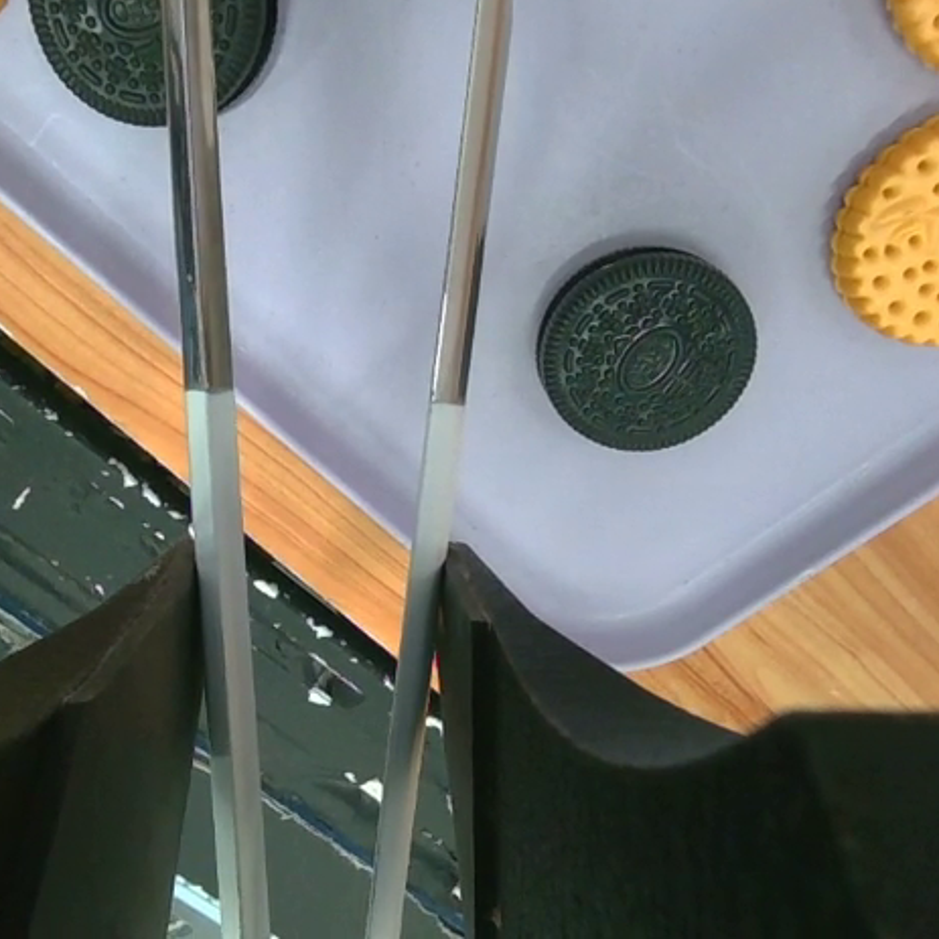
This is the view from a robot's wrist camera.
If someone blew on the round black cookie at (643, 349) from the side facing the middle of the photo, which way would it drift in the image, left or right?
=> Right
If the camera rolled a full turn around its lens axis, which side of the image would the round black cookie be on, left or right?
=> Right
